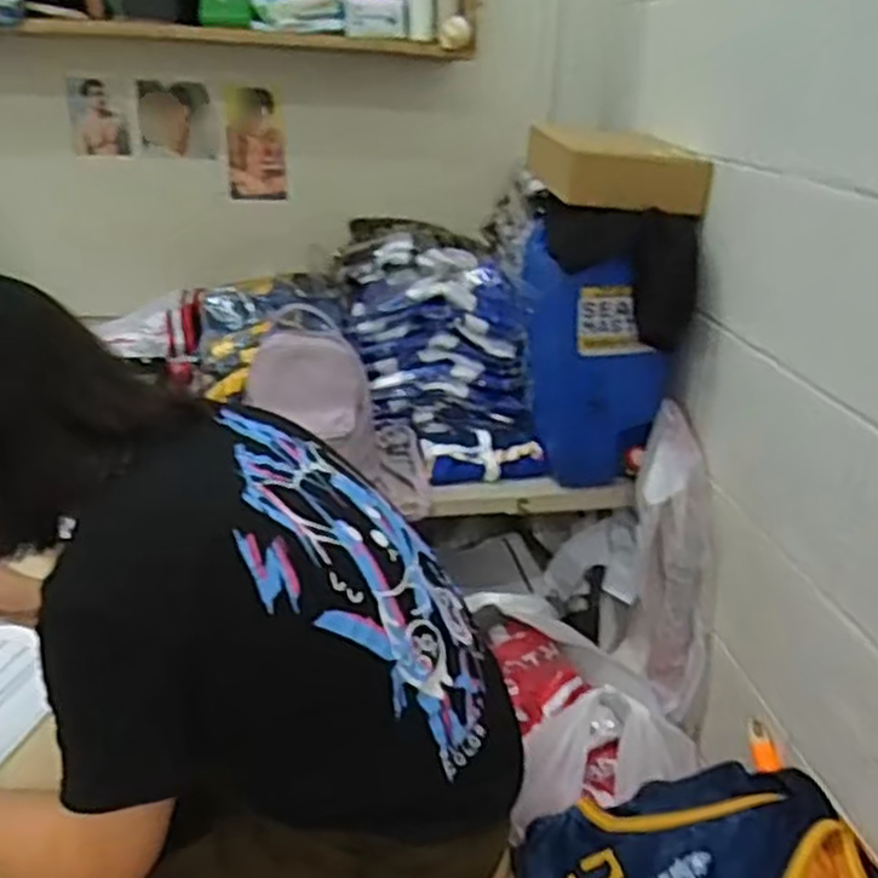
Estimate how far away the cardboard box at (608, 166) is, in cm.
136.5
